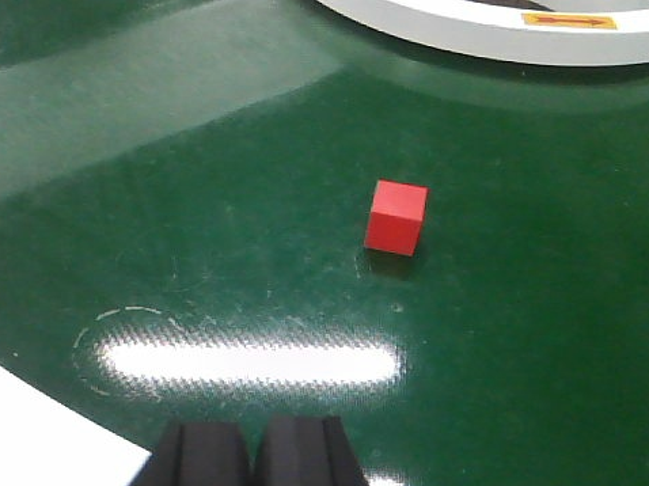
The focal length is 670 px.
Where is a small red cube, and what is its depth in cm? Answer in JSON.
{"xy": [395, 223], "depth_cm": 44.9}
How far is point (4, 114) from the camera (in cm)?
57.4
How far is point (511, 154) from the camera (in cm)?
54.5
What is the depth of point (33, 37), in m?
0.66
